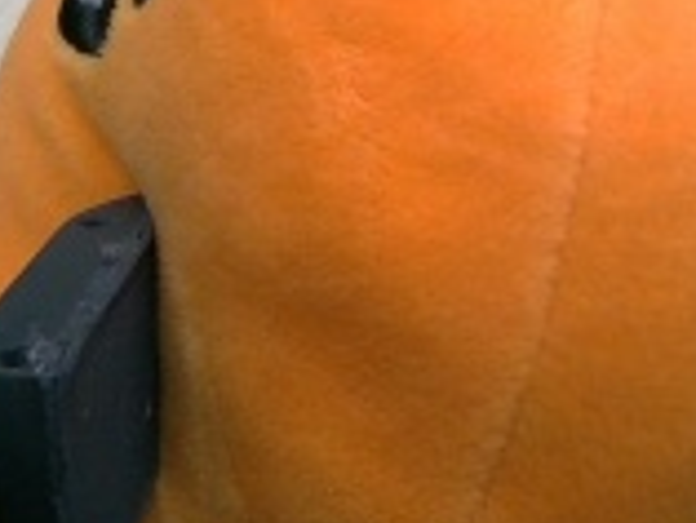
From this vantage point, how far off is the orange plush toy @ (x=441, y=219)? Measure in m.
0.067 m
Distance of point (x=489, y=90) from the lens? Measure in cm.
6.7 cm
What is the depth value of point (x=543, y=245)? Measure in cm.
6.6 cm
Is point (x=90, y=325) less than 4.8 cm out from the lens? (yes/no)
no
